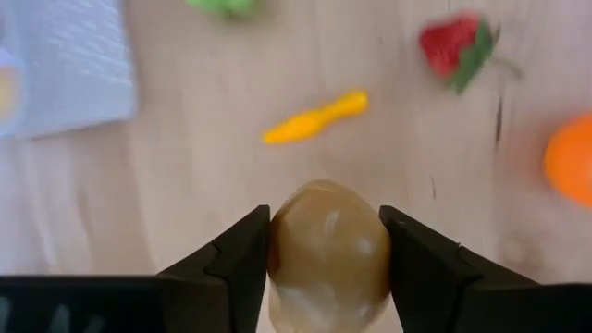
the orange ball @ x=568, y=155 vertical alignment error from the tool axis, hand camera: up: 11 millimetres
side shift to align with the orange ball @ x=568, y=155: right: 124 millimetres
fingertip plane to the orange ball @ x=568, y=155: 45 millimetres
